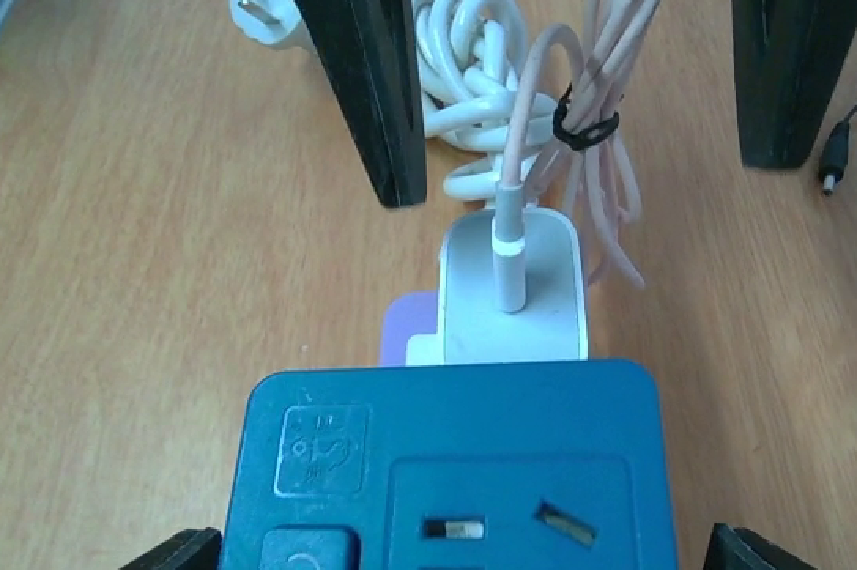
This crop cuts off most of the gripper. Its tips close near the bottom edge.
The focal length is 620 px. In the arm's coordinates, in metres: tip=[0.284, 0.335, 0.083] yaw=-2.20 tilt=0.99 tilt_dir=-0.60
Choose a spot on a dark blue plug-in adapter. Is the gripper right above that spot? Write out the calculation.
Dark blue plug-in adapter: at (449, 545)
Spot straight below the gripper: (464, 564)
Gap right in the image ~ 0.000 m
Gap up in the image ~ -0.001 m
Image right, in the arm's axes = (cos(yaw), sin(yaw)) = (cos(-2.20), sin(-2.20)) = (-0.589, -0.808)
Image up, in the arm's axes = (-sin(yaw), cos(yaw)) = (0.808, -0.589)
Move = gap right * image right + gap up * image up = 0.000 * (-0.589, -0.808) + (-0.001) * (0.808, -0.589) = (-0.001, 0.001) m
New position = tip + move = (0.284, 0.335) + (-0.001, 0.001) = (0.283, 0.336) m
Distance to move = sqrt((-0.001)**2 + 0.001**2) = 0.001 m
Lined up (within 0.02 m)? 0.001 < 0.02, so yes
